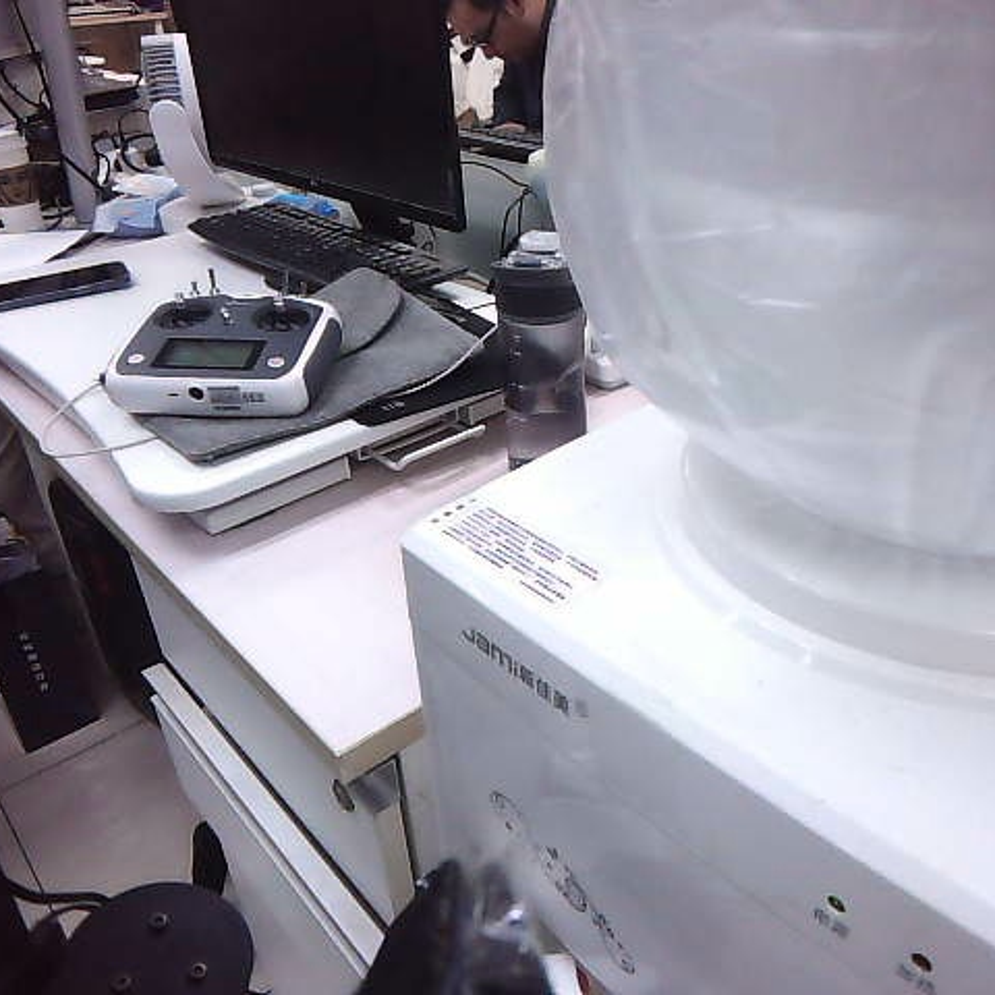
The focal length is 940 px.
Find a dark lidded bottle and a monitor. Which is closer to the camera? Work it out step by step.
Dark lidded bottle: pixel (544, 353), depth: about 74.7 cm
Monitor: pixel (316, 94), depth: about 107.1 cm
Comparison: 74.7 < 107.1
Closer to the camera: dark lidded bottle
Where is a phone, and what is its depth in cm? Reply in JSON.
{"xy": [54, 282], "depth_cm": 114.6}
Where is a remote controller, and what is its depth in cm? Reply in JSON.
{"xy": [222, 353], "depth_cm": 79.5}
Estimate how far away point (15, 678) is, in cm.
159.4
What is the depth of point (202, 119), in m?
1.323
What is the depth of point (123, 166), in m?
1.766
